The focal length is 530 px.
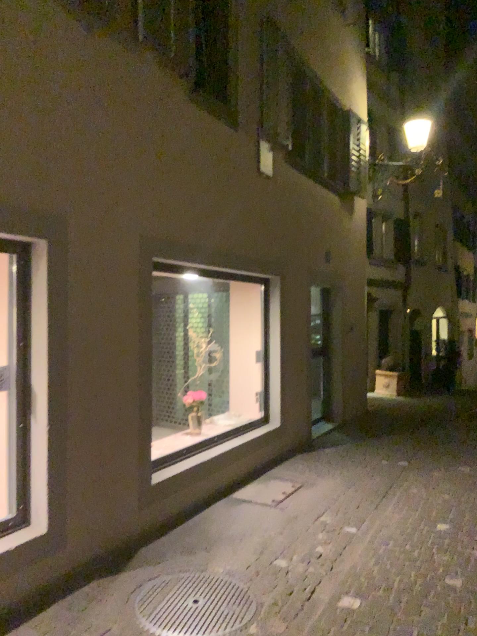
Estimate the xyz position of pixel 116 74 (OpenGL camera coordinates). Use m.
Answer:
(-0.82, 1.61, -3.63)

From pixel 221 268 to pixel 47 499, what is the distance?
2.55 metres

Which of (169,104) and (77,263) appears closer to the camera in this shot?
(77,263)

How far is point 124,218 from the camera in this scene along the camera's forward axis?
3711 millimetres

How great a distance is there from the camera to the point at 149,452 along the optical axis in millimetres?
4090

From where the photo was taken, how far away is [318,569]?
11.2ft

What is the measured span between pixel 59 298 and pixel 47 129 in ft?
3.23

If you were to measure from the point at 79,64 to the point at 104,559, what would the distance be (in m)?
3.15

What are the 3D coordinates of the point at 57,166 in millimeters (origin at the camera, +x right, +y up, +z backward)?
(-1074, 861, -3168)

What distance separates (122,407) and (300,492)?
83.8 inches

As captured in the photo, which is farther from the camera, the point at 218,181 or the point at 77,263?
the point at 218,181

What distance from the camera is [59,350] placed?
10.4 feet

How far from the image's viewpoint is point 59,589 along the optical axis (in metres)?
3.10

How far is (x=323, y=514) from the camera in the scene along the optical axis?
439 cm

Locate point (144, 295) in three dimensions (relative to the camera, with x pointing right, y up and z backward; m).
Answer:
(-0.67, 0.11, -3.84)

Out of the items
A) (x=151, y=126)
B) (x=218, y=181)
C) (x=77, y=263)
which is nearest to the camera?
(x=77, y=263)

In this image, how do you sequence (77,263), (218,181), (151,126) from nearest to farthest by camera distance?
(77,263) < (151,126) < (218,181)

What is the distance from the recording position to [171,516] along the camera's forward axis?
4195mm

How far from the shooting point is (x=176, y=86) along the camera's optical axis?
4.32m

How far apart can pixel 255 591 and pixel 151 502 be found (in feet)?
3.70

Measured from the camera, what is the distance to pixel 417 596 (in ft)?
10.1

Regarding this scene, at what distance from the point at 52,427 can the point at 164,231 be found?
1741 mm
